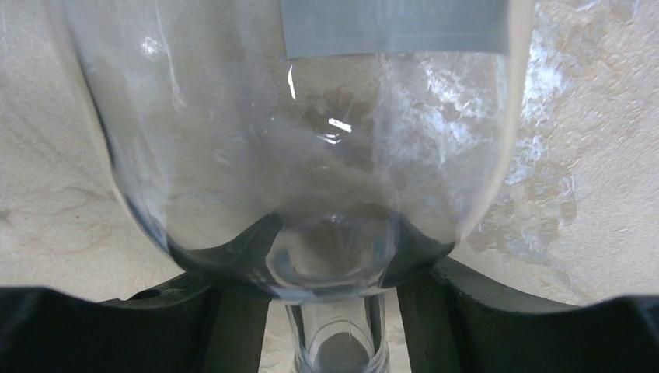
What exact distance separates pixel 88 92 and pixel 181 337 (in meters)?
0.112

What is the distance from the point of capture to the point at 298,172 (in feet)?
0.452

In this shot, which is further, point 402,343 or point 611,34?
point 402,343

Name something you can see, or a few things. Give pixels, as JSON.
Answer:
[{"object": "clear wine bottle", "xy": [311, 140]}]

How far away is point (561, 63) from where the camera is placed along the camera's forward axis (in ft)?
0.398

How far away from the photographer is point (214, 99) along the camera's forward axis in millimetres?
130

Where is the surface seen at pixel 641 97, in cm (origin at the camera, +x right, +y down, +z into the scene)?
(11.5, -3.5, 12.6)

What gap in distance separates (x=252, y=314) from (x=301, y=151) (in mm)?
63

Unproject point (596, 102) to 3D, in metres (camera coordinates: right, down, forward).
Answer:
(0.099, -0.034, 0.127)

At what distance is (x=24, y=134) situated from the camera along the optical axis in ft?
0.444

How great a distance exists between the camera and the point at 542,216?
0.482ft

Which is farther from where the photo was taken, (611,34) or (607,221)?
(607,221)

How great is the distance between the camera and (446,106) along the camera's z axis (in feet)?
0.423

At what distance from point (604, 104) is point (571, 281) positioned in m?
0.085

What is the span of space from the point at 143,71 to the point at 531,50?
5.68 inches

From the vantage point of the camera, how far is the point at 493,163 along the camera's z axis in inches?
5.39

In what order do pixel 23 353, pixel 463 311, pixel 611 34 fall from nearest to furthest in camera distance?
pixel 23 353 → pixel 463 311 → pixel 611 34

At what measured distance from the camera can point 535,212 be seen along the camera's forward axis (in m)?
0.146
